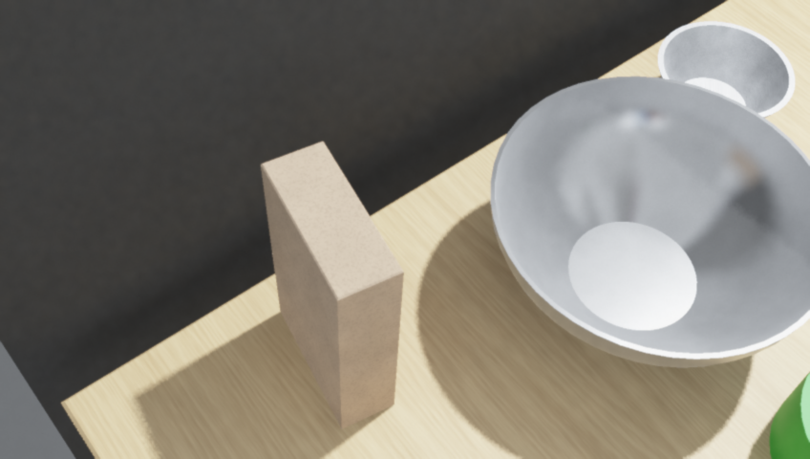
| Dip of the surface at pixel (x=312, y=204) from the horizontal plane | 0 deg |
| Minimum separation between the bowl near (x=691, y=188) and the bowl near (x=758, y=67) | 28 mm |
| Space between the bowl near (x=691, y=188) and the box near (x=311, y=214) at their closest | 77 mm |
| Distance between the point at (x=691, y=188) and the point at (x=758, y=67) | 130 mm |
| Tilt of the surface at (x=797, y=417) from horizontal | 89 deg |
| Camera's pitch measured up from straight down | 35 deg |
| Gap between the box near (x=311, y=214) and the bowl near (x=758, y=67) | 266 mm |
